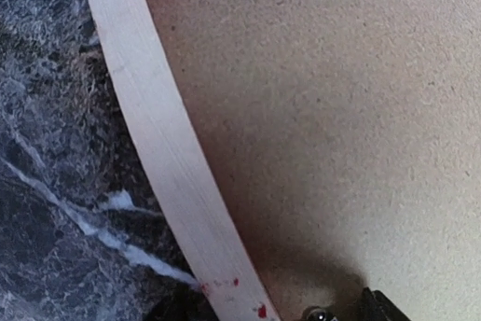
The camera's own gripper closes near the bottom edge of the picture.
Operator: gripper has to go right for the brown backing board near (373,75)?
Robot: Yes.
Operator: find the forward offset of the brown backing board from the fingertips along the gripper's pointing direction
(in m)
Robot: Approx. 0.031m.
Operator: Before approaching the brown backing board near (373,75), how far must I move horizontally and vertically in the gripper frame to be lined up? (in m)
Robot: 0.031m to the right and 0.067m up.
